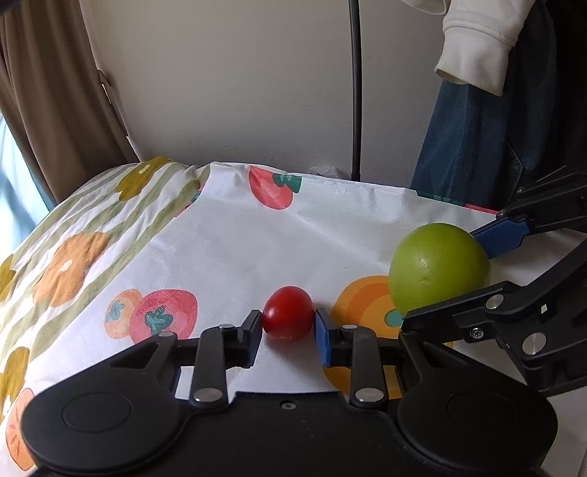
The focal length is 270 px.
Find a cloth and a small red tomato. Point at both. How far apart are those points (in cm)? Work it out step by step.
Cloth: pixel (486, 144), depth ~ 20.3 cm
Small red tomato: pixel (288, 313), depth ~ 14.8 cm
Offset in the image plane ~ 24.2 cm
Depth offset = 20.3 - 14.8 = 5.5 cm
Straight-line distance = sqrt(offset in the image plane**2 + depth offset**2) = sqrt(24.2**2 + 5.5**2) = 24.8 cm
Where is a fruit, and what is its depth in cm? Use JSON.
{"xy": [439, 262], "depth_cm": 10.4}
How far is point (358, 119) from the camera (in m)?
0.43
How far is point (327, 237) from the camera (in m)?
0.21
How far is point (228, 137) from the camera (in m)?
0.84
